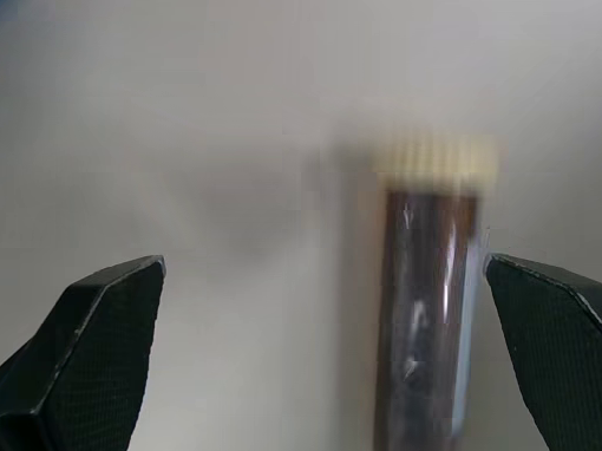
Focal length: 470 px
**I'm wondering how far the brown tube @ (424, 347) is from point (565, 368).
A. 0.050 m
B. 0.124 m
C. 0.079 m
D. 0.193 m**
C

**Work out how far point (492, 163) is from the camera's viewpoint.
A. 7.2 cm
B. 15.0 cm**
B

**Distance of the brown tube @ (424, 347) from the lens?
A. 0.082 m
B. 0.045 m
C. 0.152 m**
C

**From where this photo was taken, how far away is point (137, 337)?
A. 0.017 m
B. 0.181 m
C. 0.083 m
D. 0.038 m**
C

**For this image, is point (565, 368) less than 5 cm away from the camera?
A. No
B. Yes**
A

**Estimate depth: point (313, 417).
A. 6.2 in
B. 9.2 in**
A

